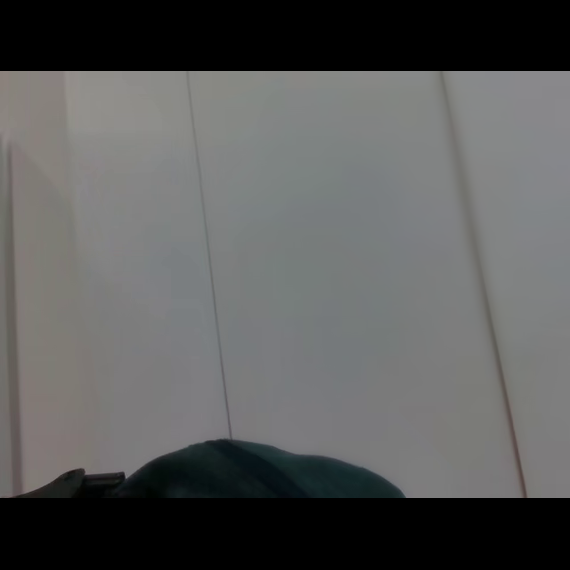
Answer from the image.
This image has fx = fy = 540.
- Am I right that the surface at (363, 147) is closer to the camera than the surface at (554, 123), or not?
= no
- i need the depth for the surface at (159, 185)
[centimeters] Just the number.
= 78.1
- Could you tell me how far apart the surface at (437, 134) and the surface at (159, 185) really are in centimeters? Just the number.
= 43.9
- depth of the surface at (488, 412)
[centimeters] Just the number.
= 44.0
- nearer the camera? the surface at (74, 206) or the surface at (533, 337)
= surface at (533, 337)
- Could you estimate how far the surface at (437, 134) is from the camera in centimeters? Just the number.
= 48.0
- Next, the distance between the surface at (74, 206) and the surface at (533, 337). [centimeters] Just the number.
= 80.4
